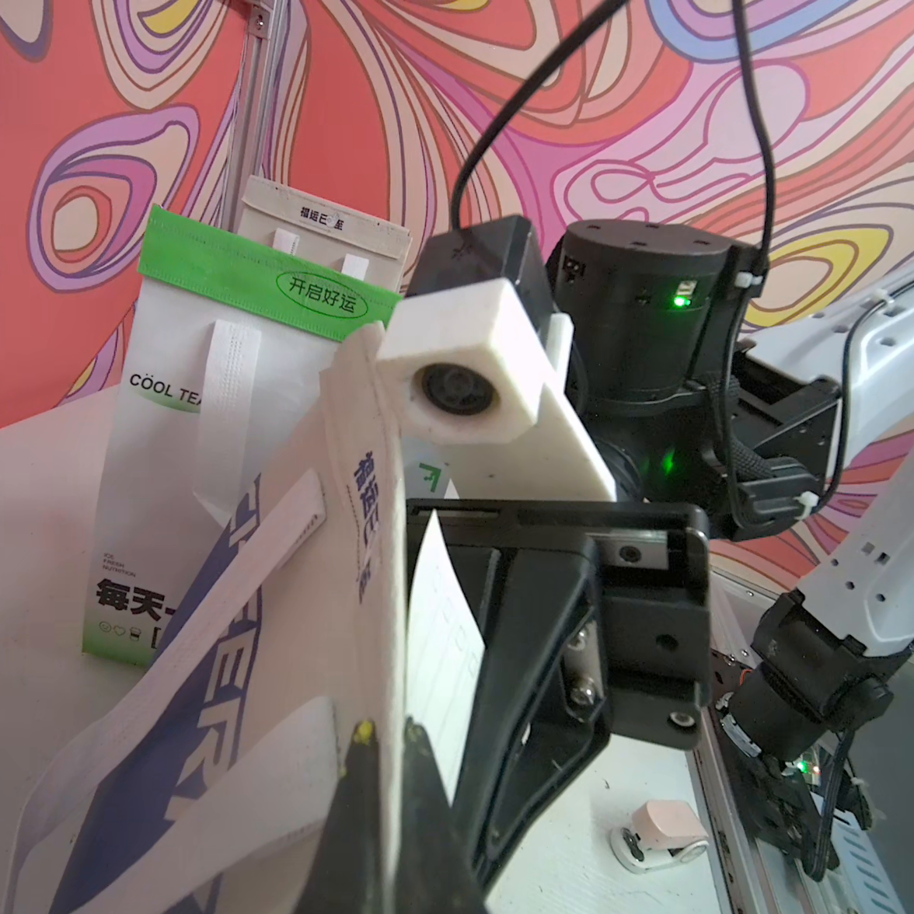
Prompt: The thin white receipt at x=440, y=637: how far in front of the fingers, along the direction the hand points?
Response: 0.025 metres

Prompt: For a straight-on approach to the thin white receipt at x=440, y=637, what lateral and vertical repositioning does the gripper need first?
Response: 0.013 metres to the right / 0.001 metres up

